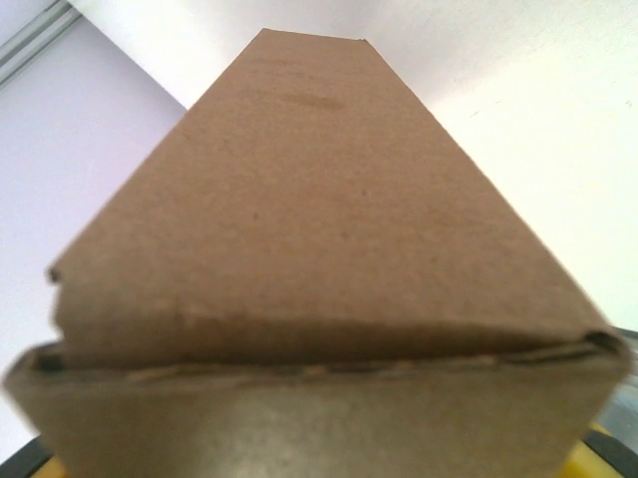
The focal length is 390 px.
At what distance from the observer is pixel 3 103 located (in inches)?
25.22

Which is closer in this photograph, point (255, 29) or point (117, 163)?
point (255, 29)

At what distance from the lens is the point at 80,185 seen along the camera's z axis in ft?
2.23

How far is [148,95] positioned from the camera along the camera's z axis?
0.71 m

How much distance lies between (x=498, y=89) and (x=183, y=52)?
389 mm

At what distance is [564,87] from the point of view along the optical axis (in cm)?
15.9

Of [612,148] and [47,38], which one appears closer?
[612,148]

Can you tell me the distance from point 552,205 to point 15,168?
0.78m

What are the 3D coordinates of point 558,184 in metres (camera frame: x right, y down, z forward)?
(0.127, -0.029, 0.207)

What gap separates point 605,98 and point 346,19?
0.445 ft

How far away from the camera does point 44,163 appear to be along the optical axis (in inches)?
25.94

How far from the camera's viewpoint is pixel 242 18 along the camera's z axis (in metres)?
0.29

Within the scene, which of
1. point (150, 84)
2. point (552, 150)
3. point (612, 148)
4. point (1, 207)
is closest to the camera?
point (612, 148)

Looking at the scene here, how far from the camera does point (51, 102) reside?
66.3cm

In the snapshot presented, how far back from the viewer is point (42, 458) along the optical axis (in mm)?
59

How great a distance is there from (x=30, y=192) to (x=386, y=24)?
0.69 metres

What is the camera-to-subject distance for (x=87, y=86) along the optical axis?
0.68 m

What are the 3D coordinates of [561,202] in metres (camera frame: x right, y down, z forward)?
(0.135, -0.020, 0.216)

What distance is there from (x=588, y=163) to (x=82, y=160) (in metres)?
0.75

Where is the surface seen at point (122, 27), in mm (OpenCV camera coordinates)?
(-279, -296, 540)

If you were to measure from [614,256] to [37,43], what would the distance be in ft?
2.78

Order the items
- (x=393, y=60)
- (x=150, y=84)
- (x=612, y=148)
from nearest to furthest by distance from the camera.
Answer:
(x=612, y=148), (x=393, y=60), (x=150, y=84)
